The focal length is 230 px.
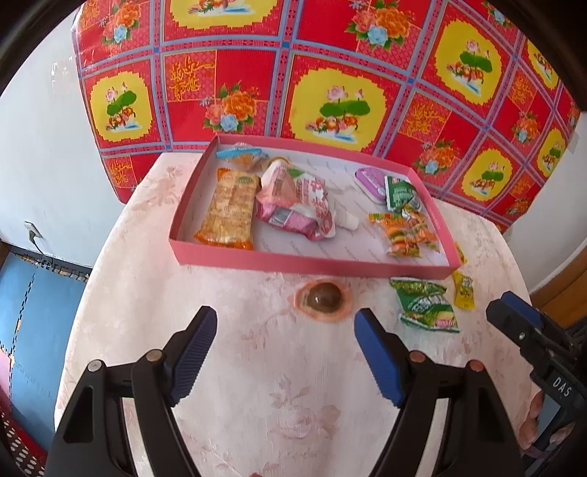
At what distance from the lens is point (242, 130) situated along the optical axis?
0.253 metres

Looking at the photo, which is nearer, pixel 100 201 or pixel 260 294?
pixel 260 294

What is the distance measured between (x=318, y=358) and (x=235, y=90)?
0.918 ft

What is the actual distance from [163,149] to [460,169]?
0.455m

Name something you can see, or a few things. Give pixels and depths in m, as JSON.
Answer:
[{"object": "round brown jelly cup", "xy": [323, 299], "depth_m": 0.165}]

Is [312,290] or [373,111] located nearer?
[312,290]

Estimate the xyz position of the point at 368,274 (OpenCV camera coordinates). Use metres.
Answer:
(0.074, 0.021, 0.187)

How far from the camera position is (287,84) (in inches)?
7.91

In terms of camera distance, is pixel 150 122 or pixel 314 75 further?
pixel 150 122

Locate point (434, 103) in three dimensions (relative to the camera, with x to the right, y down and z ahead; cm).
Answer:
(19.0, -18.5, 19.0)

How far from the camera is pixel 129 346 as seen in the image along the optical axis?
0.415ft

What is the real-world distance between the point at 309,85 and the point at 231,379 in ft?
0.945

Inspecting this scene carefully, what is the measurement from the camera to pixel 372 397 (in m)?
0.134

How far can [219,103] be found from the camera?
218mm

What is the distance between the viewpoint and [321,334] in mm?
161

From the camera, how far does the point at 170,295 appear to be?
0.159 meters

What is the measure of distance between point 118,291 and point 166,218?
8.6 cm

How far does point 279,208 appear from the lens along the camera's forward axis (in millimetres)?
185
